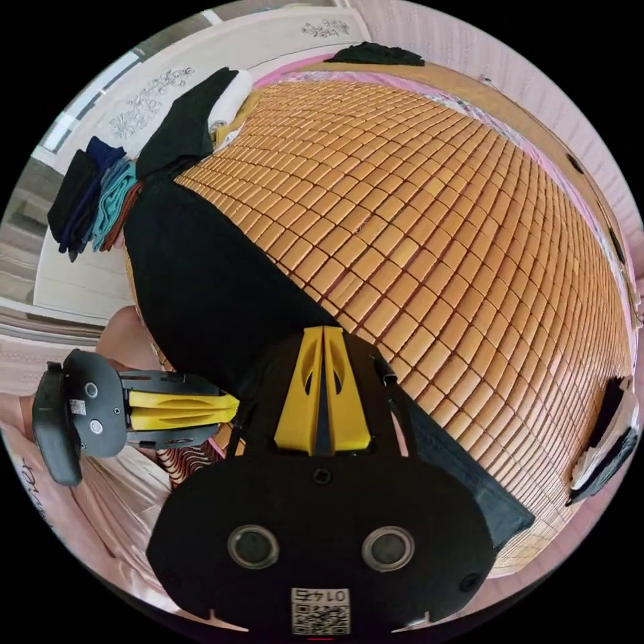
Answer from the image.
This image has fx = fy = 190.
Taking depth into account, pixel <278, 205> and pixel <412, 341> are 27 centimetres apart.
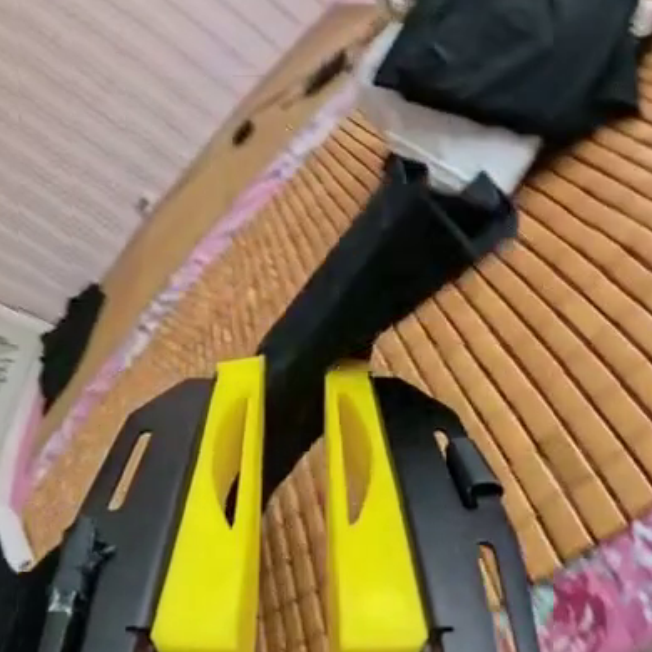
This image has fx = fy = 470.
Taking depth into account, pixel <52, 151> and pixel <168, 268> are 108 centimetres apart.
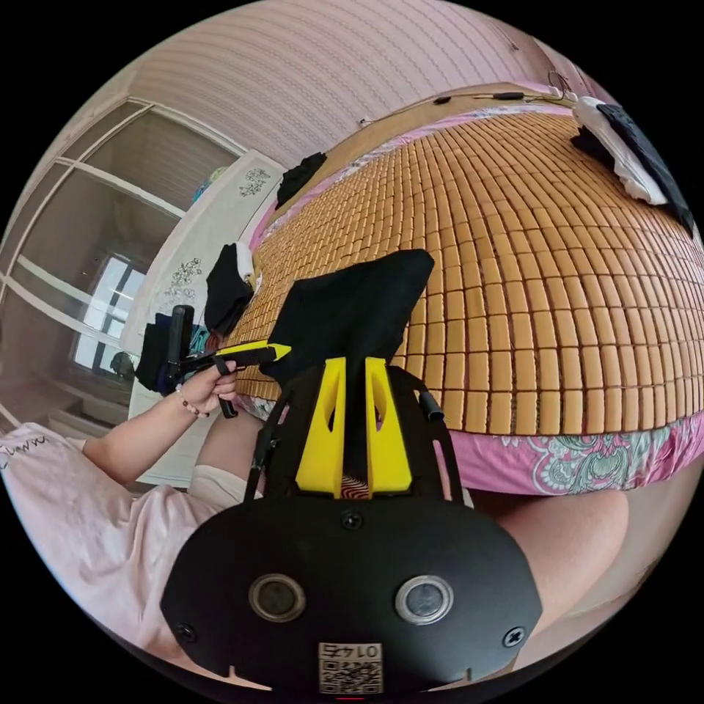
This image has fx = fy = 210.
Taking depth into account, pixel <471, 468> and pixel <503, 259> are 27 centimetres apart.
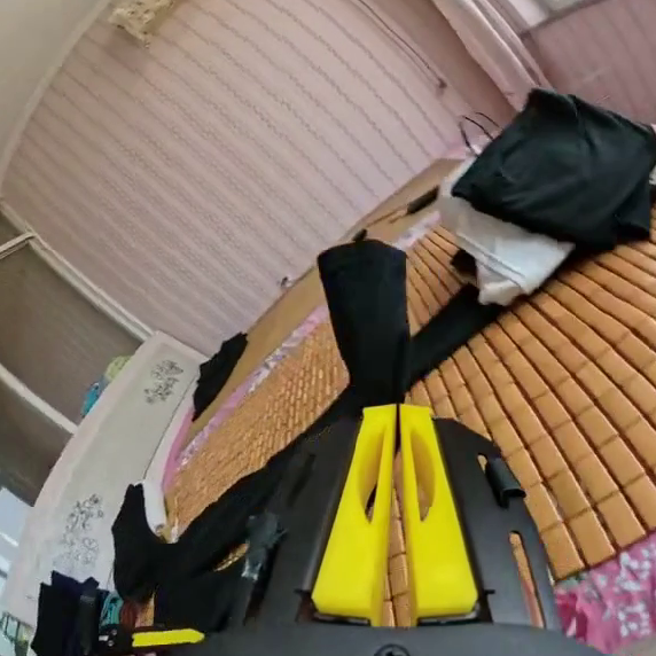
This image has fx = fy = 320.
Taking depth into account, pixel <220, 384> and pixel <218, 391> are 4 centimetres apart.
